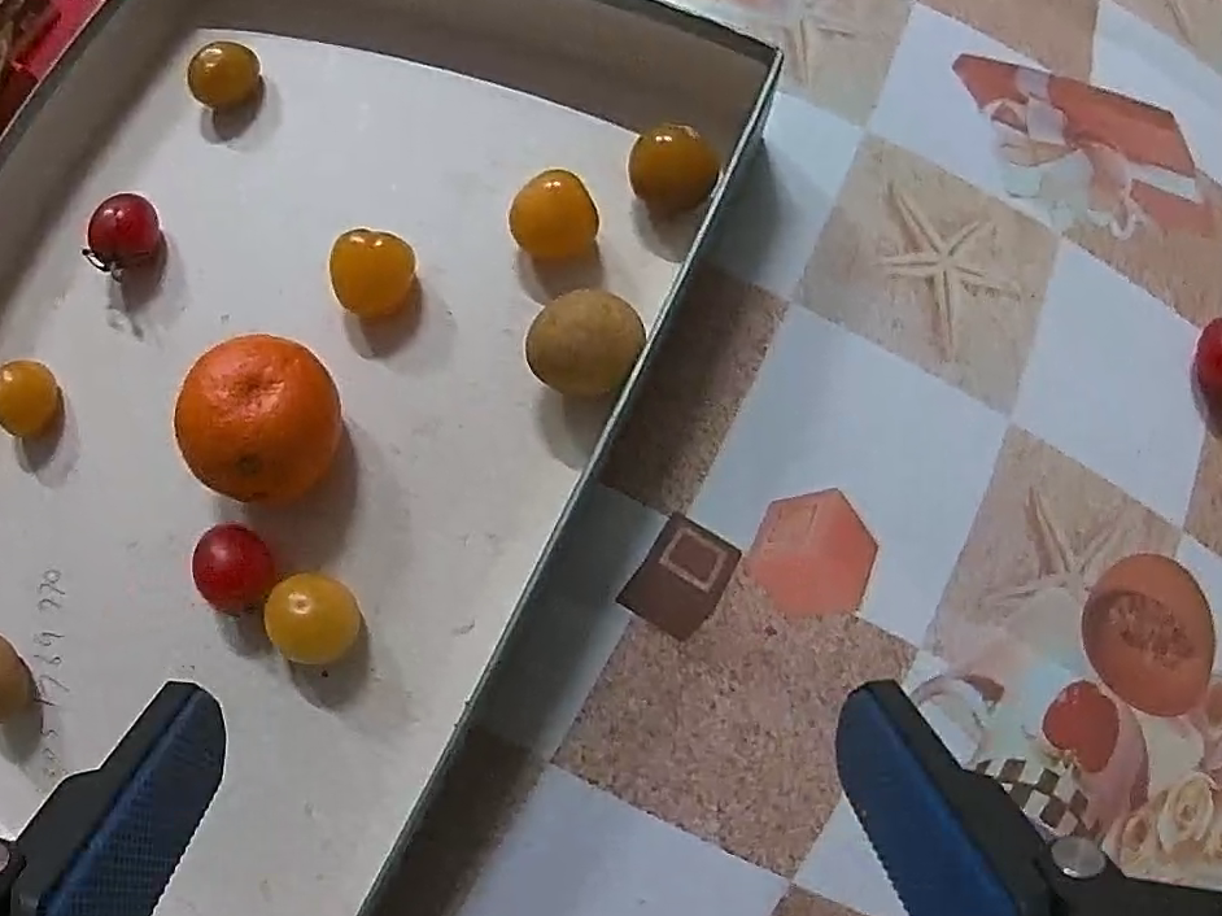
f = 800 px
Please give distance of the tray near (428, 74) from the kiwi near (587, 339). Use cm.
10.9
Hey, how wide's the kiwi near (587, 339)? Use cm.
2.4
